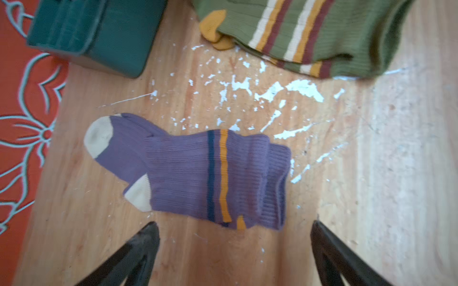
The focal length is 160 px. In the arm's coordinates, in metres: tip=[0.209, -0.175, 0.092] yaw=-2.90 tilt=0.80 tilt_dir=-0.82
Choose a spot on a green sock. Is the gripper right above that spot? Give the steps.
Green sock: at (322, 32)
Spot straight below the gripper: (263, 208)
Error right in the picture ≈ 0.068 m
Error up in the picture ≈ 0.158 m
Picture right, in the arm's axes = (cos(yaw), sin(yaw)) = (cos(-2.90), sin(-2.90)) = (-0.971, -0.239)
Picture up, in the arm's axes = (-sin(yaw), cos(yaw)) = (0.239, -0.971)
Move = error right · picture right + error up · picture up = 0.068 · (-0.971, -0.239) + 0.158 · (0.239, -0.971) = (-0.028, -0.170) m
Goal = tip + move = (0.209, -0.175) + (-0.028, -0.170) = (0.181, -0.345) m
Distance to move = √((-0.028)² + (-0.170)²) = 0.172 m
Lined up (within 0.02 m)? 0.172 ≥ 0.02, so no
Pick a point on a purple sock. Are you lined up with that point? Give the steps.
Purple sock: at (189, 173)
Spot straight below the gripper: (263, 208)
Error right in the picture ≈ -0.092 m
Error up in the picture ≈ 0.032 m
Picture right, in the arm's axes = (cos(yaw), sin(yaw)) = (cos(-2.90), sin(-2.90)) = (-0.971, -0.239)
Picture up, in the arm's axes = (-sin(yaw), cos(yaw)) = (0.239, -0.971)
Move = error right · picture right + error up · picture up = -0.092 · (-0.971, -0.239) + 0.032 · (0.239, -0.971) = (0.097, -0.009) m
Goal = tip + move = (0.209, -0.175) + (0.097, -0.009) = (0.306, -0.184) m
Distance to move = √(0.097² + (-0.009)²) = 0.097 m
Lined up (within 0.02 m)? 0.097 ≥ 0.02, so no
